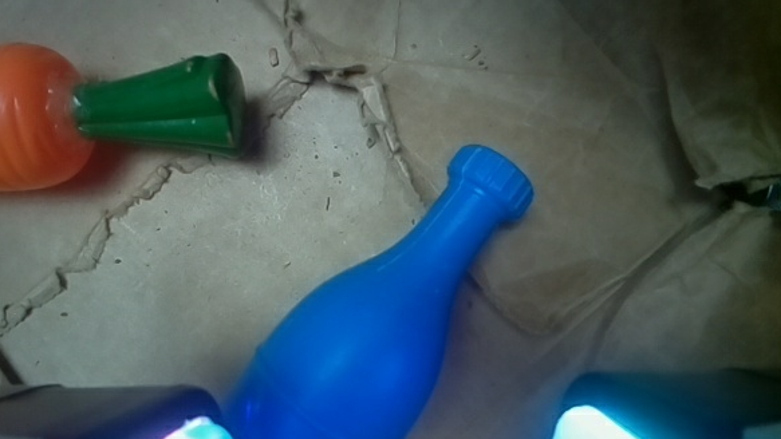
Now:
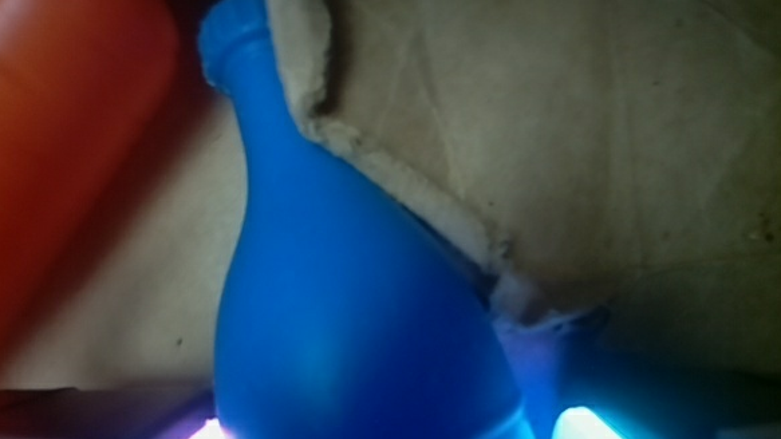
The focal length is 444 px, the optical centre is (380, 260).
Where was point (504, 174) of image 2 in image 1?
out of view
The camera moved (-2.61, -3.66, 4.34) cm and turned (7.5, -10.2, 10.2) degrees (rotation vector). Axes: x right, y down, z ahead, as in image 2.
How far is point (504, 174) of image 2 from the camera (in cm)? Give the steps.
Match in image 1: out of view, so can't triangulate
Depth by eye ≈ 6.3 cm
